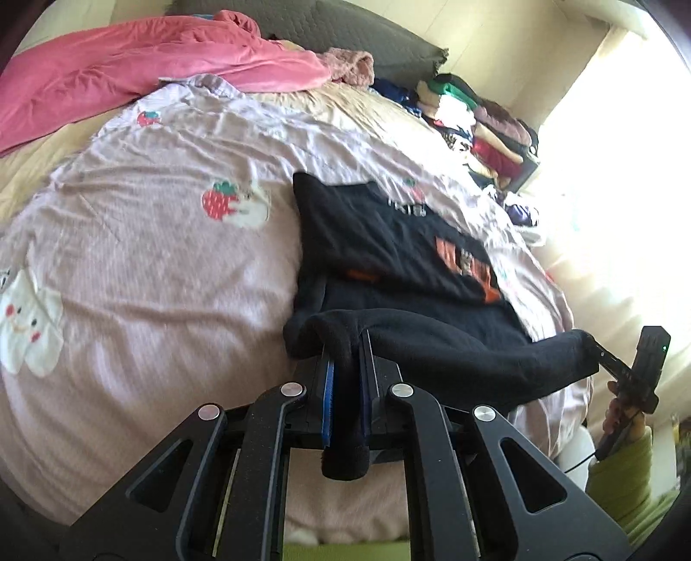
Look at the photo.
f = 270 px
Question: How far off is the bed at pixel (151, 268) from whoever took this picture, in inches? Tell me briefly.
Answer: Its depth is about 7.8 in.

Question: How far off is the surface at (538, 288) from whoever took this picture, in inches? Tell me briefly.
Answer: Its depth is about 21.9 in.

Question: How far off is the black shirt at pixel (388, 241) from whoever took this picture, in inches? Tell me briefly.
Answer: Its depth is about 13.1 in.

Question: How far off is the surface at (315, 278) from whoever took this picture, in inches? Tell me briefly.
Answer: Its depth is about 10.2 in.

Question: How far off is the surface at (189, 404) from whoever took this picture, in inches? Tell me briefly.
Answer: Its depth is about 5.7 in.

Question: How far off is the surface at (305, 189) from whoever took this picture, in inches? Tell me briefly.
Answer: Its depth is about 12.8 in.

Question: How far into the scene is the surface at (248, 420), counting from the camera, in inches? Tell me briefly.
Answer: Maybe 2.4 in.

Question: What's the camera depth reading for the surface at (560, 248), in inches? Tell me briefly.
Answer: Around 55.4 in.

